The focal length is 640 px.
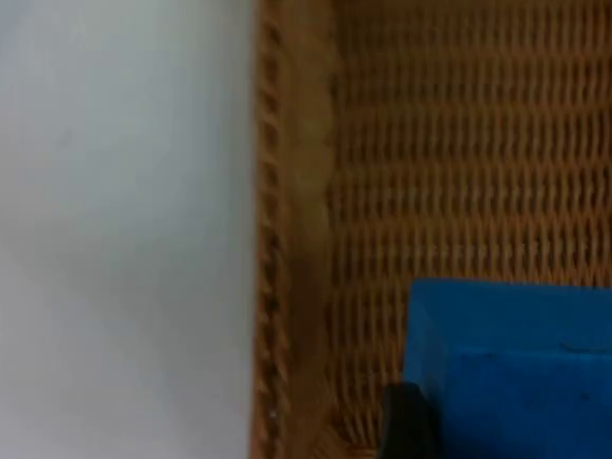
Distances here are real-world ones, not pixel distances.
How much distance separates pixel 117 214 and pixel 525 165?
0.18m

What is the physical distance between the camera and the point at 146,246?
11.73 inches

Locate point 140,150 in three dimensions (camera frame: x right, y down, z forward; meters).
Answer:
(-0.077, -0.036, 0.301)

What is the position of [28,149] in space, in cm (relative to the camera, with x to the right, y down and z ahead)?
(-12.8, -3.7, 30.3)

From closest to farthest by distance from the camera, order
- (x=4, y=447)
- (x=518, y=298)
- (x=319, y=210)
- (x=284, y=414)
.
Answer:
(x=518, y=298), (x=284, y=414), (x=319, y=210), (x=4, y=447)

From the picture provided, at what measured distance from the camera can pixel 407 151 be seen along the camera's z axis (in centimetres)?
28.4

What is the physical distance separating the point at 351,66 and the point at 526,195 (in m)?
0.10

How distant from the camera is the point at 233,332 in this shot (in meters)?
0.29

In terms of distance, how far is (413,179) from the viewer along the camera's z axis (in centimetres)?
28.3

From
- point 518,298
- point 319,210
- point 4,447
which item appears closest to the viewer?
point 518,298

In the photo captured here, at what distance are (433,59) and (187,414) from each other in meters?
0.19

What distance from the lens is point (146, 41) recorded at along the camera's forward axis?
0.30m

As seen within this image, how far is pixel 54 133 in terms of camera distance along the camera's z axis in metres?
0.30

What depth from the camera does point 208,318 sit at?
0.29 metres

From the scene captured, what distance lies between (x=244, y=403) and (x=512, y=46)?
7.81 inches

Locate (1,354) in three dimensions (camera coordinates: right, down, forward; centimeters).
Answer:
(-14.0, 5.8, 29.8)

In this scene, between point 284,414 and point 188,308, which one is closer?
point 284,414

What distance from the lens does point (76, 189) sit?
11.84 inches

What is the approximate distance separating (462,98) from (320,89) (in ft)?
0.21

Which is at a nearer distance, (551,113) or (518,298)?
(518,298)

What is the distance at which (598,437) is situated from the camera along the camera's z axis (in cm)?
10.8

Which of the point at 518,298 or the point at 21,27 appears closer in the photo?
the point at 518,298

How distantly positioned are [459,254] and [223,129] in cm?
12.1
